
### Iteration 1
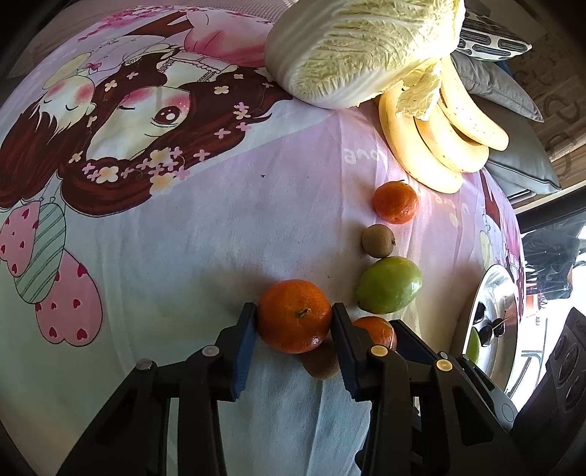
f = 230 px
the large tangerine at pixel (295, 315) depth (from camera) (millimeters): 102

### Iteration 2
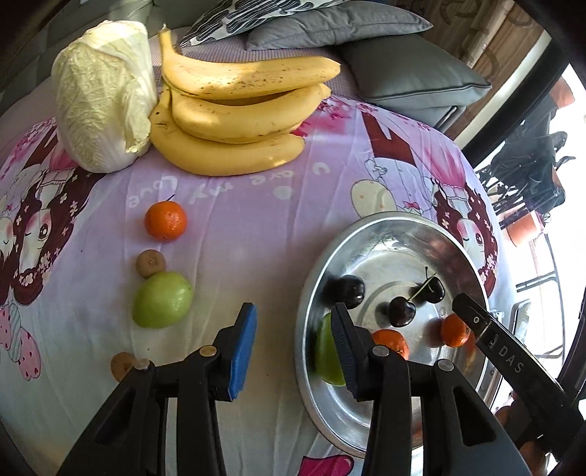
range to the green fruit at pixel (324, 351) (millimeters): 148
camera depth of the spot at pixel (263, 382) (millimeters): 152

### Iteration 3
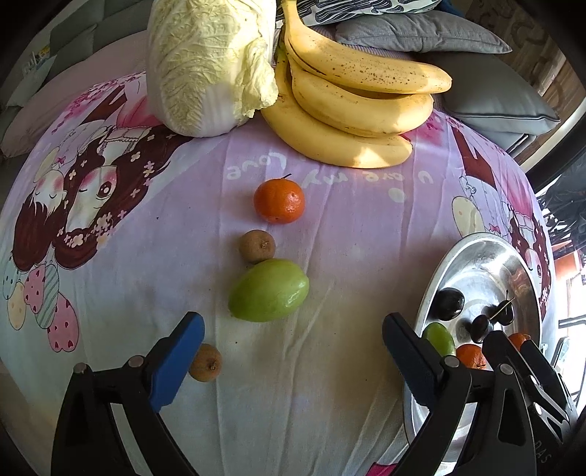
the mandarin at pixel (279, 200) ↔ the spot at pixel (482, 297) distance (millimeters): 229
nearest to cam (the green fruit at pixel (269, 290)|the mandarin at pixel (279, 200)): green fruit
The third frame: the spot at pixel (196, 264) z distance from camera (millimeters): 159
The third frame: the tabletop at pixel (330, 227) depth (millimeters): 178
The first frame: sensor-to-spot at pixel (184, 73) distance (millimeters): 135
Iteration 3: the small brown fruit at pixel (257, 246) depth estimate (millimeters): 148
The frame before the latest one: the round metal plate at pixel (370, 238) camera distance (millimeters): 198
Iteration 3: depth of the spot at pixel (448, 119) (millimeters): 270
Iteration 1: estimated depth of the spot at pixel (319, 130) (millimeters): 167
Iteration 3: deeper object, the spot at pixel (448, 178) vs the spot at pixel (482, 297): spot at pixel (448, 178)
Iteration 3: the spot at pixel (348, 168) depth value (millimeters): 204
